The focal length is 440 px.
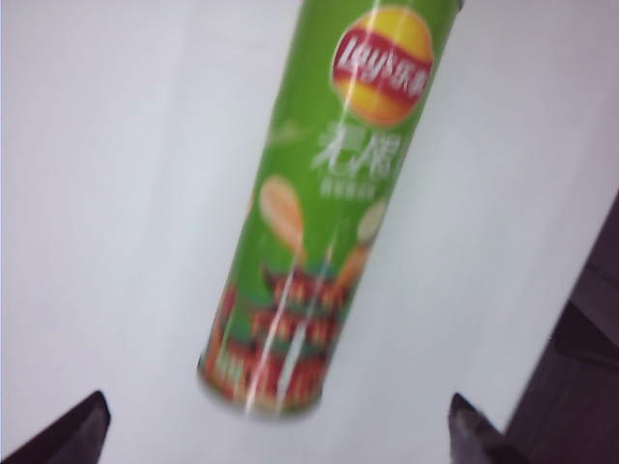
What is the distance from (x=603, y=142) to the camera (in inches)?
8.74

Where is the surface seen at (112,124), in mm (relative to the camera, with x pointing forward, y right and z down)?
(246, -114, -61)

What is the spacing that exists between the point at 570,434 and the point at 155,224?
45.51 inches

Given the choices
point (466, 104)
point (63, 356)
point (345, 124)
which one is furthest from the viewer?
point (63, 356)

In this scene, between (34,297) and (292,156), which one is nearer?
(292,156)

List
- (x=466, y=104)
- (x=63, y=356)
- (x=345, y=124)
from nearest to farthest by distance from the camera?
(x=345, y=124), (x=466, y=104), (x=63, y=356)

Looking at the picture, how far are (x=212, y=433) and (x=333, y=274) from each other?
170 mm

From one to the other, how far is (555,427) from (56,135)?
1183 mm

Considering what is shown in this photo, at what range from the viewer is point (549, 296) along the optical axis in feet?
0.789

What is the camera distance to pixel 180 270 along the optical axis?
10.27 inches

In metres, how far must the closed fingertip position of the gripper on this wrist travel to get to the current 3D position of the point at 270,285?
0.081

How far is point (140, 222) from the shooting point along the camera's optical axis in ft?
0.843

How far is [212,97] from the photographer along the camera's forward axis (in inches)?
9.32

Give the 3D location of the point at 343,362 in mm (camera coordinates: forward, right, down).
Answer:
(260, 15, 77)

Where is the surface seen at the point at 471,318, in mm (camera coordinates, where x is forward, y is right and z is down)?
(247, 86, 48)

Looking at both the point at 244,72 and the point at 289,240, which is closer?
the point at 289,240

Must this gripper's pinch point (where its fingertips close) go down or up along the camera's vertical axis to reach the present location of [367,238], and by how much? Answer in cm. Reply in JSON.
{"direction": "up", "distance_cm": 3.6}

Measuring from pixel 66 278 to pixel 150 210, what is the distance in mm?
72

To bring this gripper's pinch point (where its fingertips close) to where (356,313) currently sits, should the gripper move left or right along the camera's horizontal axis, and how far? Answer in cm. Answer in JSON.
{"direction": "right", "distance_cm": 3.2}

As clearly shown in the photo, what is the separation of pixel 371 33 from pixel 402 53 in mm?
13

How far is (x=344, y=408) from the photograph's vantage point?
0.873ft

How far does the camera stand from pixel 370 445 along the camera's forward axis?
0.269 meters

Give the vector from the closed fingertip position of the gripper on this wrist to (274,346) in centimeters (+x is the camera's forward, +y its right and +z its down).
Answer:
(8.3, -0.8, 0.8)

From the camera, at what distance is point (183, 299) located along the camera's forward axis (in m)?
0.265

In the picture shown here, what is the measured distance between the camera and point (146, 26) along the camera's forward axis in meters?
0.232

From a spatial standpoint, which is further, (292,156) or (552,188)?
(552,188)

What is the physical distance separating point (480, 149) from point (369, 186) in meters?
0.092
